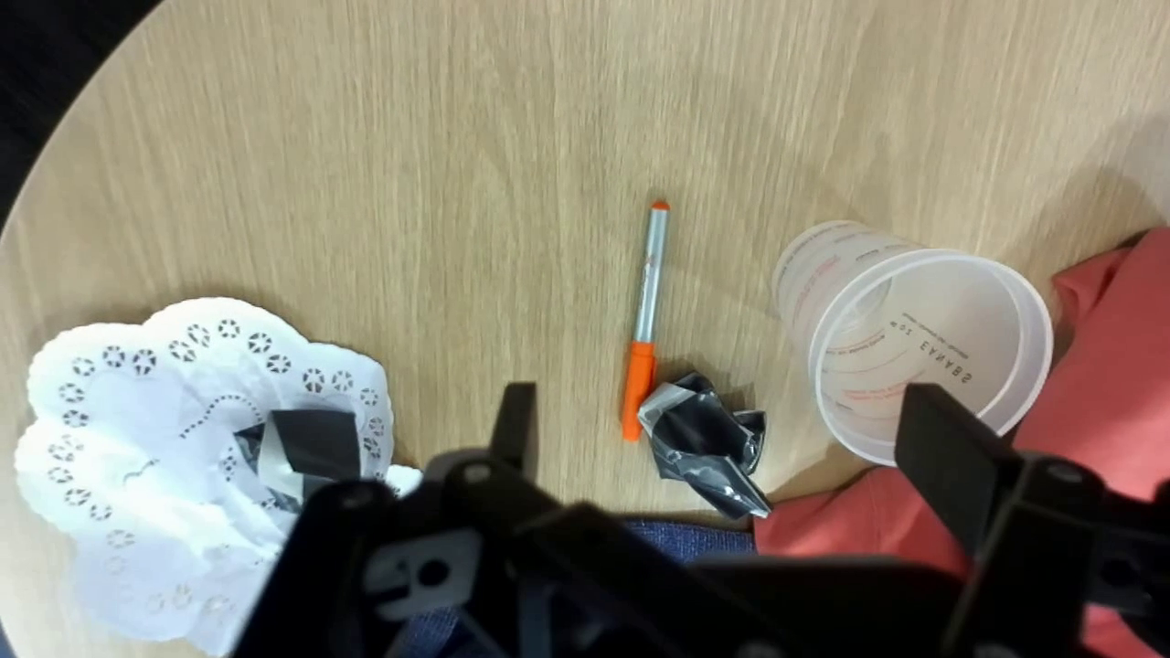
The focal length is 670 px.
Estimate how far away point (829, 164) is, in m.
0.341
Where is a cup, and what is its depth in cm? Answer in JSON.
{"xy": [903, 313], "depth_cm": 34.1}
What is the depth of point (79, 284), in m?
0.345
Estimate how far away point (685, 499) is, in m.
0.418
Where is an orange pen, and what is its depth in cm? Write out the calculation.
Location: (640, 373)
Opposite edges: (630, 441), (665, 202)
Span in pixels = √((665 − 630)² + (441 − 202)²) = 242 px
Real span ≈ 13.7 cm
Depth = focal length × real span / span in pixels = 670 × 13.7 / 242 = 37.9 cm
